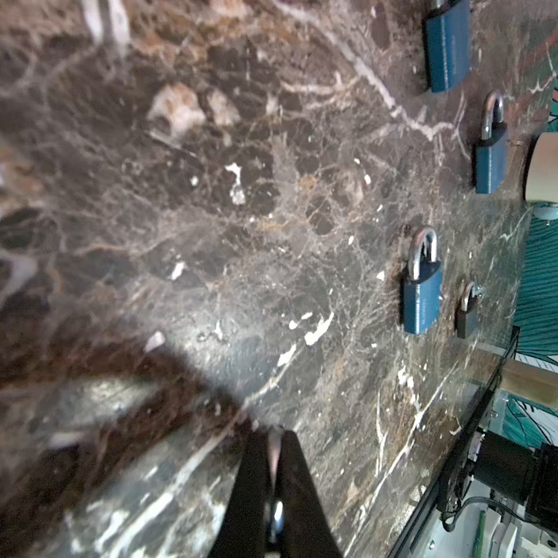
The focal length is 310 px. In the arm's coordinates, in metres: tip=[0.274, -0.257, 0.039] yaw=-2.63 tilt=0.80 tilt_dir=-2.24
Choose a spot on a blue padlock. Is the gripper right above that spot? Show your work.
Blue padlock: at (421, 285)
Going straight down, the gripper lands at: (219, 412)
Gap right in the picture ~ 0.138 m
Gap up in the picture ~ 0.022 m
Picture right, in the arm's axes = (cos(yaw), sin(yaw)) = (cos(-2.63), sin(-2.63)) = (-0.872, -0.490)
Picture up, in the arm's axes = (-sin(yaw), cos(yaw)) = (0.490, -0.872)
Move = gap right * picture right + gap up * picture up = 0.138 * (-0.872, -0.490) + 0.022 * (0.490, -0.872) = (-0.110, -0.087) m
Target = tip + move = (0.274, -0.257) + (-0.110, -0.087) = (0.164, -0.344) m
Length of the move = sqrt((-0.110)**2 + (-0.087)**2) = 0.140 m
Lined up (within 0.02 m)? 0.140 >= 0.02, so no
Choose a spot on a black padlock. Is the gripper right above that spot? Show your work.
Black padlock: at (467, 310)
Going straight down, the gripper lands at: (219, 412)
Gap right in the picture ~ 0.271 m
Gap up in the picture ~ -0.024 m (measured in the arm's xy plane; from this camera angle, the point appears above the landing spot)
Picture right, in the arm's axes = (cos(yaw), sin(yaw)) = (cos(-2.63), sin(-2.63)) = (-0.872, -0.490)
Picture up, in the arm's axes = (-sin(yaw), cos(yaw)) = (0.490, -0.872)
Move = gap right * picture right + gap up * picture up = 0.271 * (-0.872, -0.490) + (-0.024) * (0.490, -0.872) = (-0.248, -0.112) m
Target = tip + move = (0.274, -0.257) + (-0.248, -0.112) = (0.026, -0.369) m
Length of the move = sqrt((-0.248)**2 + (-0.112)**2) = 0.272 m
Lined up (within 0.02 m)? 0.272 >= 0.02, so no
